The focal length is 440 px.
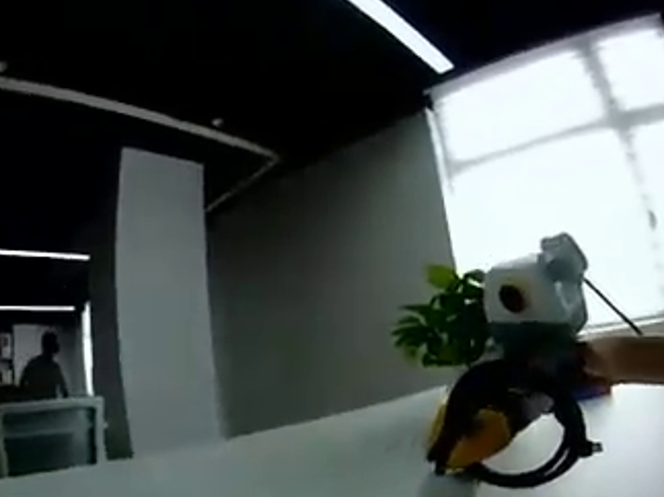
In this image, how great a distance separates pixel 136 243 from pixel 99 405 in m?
1.568

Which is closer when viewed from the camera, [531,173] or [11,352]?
[531,173]

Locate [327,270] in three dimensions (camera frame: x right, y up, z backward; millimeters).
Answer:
(-29, -153, -3089)

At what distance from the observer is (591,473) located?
0.349 m

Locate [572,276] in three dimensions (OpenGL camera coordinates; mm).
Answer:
(187, -17, -303)

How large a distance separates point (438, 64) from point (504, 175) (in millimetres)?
782

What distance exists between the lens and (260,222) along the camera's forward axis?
3.632 meters

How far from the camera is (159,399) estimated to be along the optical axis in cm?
254.3

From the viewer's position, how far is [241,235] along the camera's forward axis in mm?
3778

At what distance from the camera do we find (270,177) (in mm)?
3624

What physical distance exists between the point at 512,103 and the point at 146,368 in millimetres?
2838

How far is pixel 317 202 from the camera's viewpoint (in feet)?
10.625

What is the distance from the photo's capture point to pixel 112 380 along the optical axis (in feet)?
8.239

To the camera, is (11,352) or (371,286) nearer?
(371,286)

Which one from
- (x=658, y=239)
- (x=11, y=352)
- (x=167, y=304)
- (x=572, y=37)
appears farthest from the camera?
(x=11, y=352)

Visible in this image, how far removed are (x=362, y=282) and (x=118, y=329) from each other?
5.368 feet

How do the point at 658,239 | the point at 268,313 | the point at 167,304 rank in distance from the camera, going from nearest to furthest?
the point at 658,239, the point at 167,304, the point at 268,313

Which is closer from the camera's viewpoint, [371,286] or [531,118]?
[531,118]

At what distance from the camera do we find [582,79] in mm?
2146

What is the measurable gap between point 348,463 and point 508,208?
214.5 cm

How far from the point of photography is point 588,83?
211.7 cm

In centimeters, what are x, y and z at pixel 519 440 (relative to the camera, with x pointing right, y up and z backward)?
(29.6, -30.1, -59.5)

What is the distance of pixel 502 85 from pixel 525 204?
0.816m
